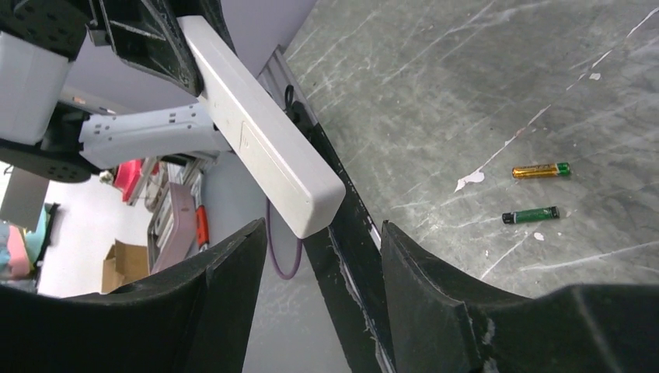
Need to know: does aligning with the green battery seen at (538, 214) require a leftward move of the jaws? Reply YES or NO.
NO
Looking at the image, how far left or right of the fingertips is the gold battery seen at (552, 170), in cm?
18.7 cm right
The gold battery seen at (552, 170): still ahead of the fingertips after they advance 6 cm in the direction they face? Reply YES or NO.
YES
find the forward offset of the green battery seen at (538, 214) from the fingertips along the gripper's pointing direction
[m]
0.081 m
